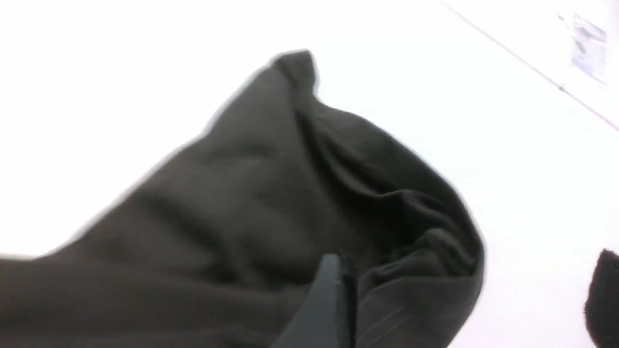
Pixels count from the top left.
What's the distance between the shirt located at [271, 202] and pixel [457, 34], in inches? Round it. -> 9 in
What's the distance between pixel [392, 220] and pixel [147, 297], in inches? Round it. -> 6 in
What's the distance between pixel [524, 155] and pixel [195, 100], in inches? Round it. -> 10 in
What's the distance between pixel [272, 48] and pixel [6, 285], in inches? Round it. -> 8 in
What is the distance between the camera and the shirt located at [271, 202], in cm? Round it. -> 27 cm
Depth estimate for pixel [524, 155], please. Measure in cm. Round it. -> 35 cm
